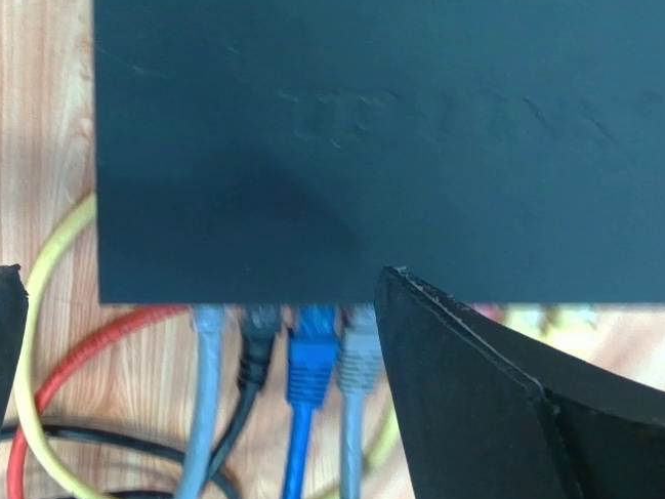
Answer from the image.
From where this photo was taken, how far away is the spot at [592, 289]? Answer in a sentence. From the viewpoint of this photo, the spot at [592, 289] is 7.3 inches away.
From where this photo was taken, how far away is the spot at [274, 128]? Answer in a sentence. From the viewpoint of this photo, the spot at [274, 128] is 5.7 inches away.
From where this photo was taken, how far away is the spot at [576, 41]? Answer in a sentence. From the viewpoint of this photo, the spot at [576, 41] is 5.9 inches away.
From where this photo was taken, how far away is the spot at [242, 248]? Answer in a sentence. From the viewpoint of this photo, the spot at [242, 248] is 6.1 inches away.
